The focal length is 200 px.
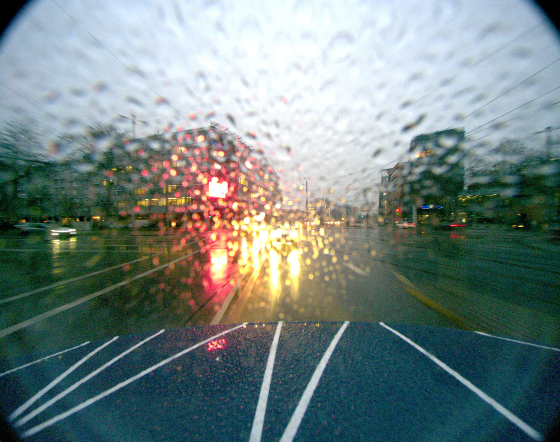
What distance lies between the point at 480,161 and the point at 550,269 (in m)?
49.3

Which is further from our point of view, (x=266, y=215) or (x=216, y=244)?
(x=266, y=215)

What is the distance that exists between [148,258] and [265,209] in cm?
6560

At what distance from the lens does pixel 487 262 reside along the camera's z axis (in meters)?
7.37

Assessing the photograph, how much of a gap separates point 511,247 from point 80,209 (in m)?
92.0

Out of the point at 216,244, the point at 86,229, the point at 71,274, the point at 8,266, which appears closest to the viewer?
the point at 71,274

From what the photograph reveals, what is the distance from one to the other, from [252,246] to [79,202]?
65.8m

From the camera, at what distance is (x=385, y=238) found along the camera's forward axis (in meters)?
17.1

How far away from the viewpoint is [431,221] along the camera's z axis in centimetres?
6635

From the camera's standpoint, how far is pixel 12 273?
6.95 m

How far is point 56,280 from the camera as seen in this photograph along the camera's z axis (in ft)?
20.2

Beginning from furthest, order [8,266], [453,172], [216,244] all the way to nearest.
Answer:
[453,172]
[216,244]
[8,266]

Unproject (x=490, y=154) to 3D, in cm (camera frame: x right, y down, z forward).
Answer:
(4788, -1580, 4505)

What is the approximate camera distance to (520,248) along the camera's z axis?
1117 cm

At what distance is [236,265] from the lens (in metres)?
7.55

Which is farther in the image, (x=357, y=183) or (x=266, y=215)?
(x=266, y=215)

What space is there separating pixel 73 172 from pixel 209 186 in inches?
1998

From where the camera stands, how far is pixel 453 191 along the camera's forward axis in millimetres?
44939

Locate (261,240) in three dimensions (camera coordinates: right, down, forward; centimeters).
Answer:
(-173, 145, 1688)

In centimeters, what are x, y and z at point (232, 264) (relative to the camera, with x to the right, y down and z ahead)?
(-191, 165, 779)

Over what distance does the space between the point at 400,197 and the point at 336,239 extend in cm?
6728

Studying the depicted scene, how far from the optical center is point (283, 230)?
557 inches

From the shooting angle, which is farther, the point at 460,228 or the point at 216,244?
the point at 460,228
